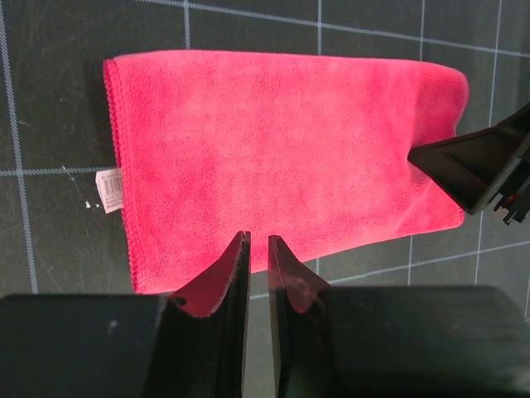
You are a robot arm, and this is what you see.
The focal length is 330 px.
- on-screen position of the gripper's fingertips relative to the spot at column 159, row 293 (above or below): above
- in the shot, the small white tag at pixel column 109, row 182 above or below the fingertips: above
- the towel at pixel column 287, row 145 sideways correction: right 21 mm
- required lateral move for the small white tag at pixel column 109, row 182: left
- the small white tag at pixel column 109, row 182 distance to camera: 195 mm
